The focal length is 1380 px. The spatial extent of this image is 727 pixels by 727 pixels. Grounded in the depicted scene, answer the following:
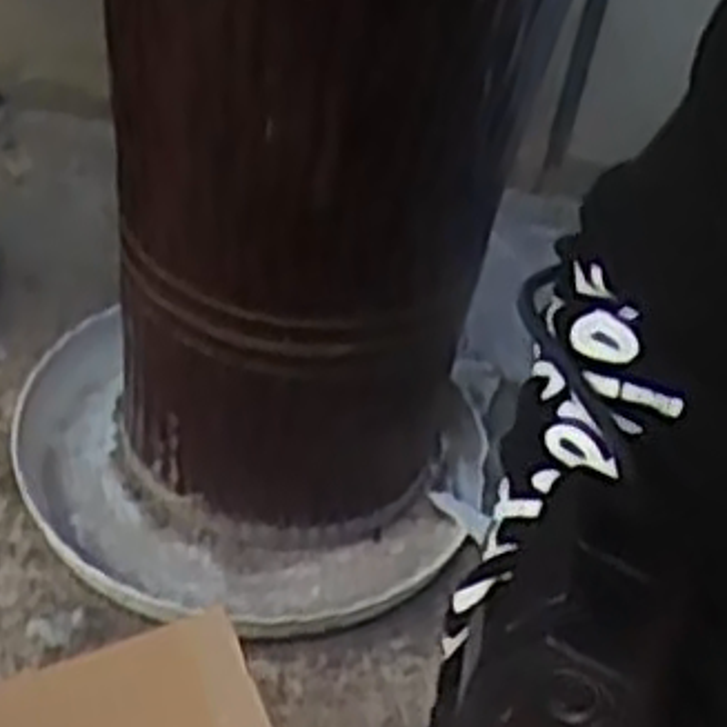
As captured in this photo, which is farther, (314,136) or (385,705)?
(385,705)

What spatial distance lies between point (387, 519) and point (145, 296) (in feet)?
0.79

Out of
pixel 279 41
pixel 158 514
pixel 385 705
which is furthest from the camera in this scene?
pixel 158 514

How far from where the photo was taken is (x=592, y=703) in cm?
25.8

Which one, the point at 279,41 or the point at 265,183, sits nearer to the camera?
the point at 279,41

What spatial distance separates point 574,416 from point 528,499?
0.03 meters

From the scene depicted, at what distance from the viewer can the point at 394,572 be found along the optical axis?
36.86 inches

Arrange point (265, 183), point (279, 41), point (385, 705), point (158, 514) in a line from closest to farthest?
point (279, 41)
point (265, 183)
point (385, 705)
point (158, 514)

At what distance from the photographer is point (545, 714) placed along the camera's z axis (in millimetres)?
262

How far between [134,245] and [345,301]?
0.13 meters

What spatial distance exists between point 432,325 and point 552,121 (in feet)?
1.45

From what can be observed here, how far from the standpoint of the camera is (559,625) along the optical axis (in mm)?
257

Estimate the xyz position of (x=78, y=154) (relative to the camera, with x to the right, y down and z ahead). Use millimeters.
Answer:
(-264, -193, 1263)

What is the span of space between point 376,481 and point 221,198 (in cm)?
24.7

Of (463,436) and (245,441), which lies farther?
(463,436)

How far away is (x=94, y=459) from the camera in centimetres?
98.4

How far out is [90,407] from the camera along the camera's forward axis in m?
1.02

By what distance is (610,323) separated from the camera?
36.3 centimetres

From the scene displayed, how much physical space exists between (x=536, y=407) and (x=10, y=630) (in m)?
0.58

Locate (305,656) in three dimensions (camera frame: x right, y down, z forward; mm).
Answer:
(-36, 181, 869)

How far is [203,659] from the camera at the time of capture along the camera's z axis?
2.336 feet

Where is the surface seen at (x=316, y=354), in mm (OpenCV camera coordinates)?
(-28, -5, 813)

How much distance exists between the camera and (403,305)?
80.9cm
